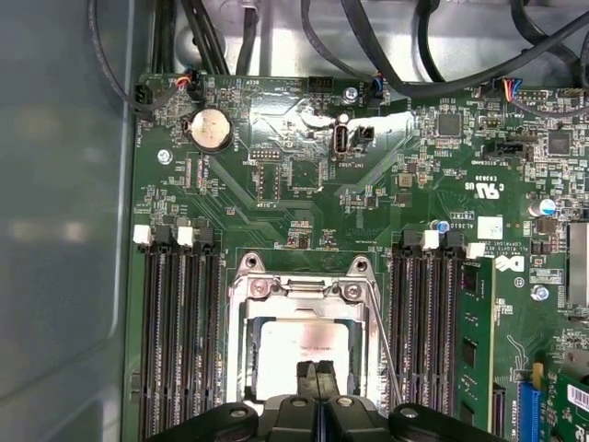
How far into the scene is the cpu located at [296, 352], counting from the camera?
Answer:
0.177 m
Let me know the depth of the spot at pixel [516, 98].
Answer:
0.190 m
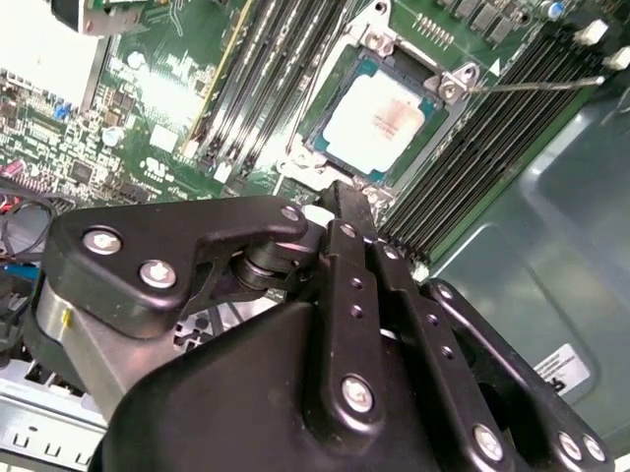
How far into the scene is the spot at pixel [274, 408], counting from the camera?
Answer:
0.064 m
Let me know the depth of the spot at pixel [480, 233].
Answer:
0.238 m
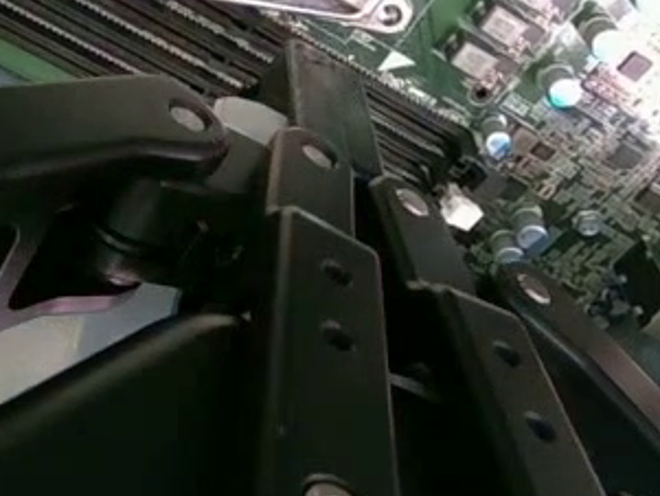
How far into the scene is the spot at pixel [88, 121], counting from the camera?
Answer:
0.101 m
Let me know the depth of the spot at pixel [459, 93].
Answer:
0.220 m
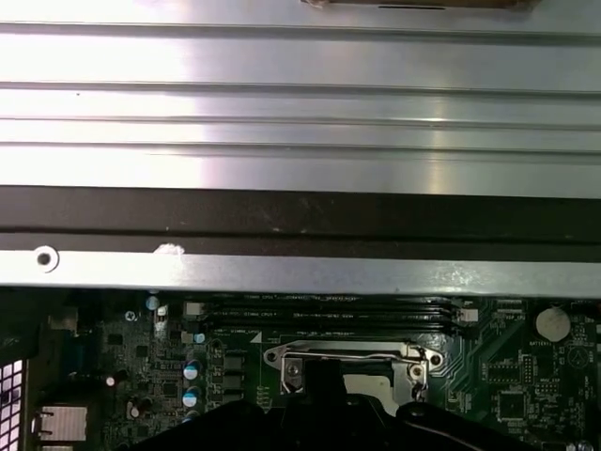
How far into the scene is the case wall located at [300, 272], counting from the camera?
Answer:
0.068 m
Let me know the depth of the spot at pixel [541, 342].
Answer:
0.217 m
